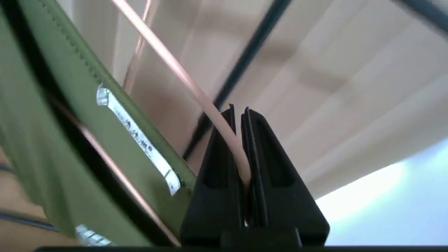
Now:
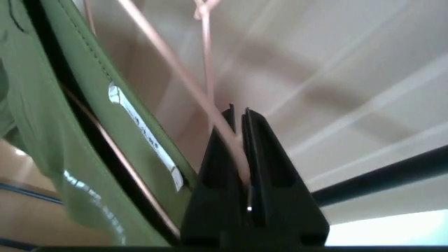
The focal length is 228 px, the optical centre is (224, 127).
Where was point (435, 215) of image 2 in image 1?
[393, 166]
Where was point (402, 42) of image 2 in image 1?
out of view
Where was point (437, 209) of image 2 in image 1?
[394, 160]
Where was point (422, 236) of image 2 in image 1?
[386, 188]
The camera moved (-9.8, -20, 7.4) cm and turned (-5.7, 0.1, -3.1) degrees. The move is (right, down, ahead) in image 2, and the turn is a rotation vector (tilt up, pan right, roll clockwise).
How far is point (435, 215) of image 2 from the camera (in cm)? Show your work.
In image 1: (393, 166)
Lens distortion: small
With the camera's turn undone = (393, 166) rotated by (5.7, -0.1, 3.1) degrees = (388, 152)
Shift in y = 152 − 215 = -63 px
Pixels from centre = 152 − 127 = 25 px
Depth = (focal length × move down − pixels from centre × move ahead) / shift = (228 × (-20) − 25 × 7.4) / (-63) = (-4560 − 185) / (-63) = -4745 / (-63) = 75.3 cm
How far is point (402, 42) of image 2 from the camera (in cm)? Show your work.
In image 1: out of view, so can't triangulate
Depth ≈ 36.5 cm
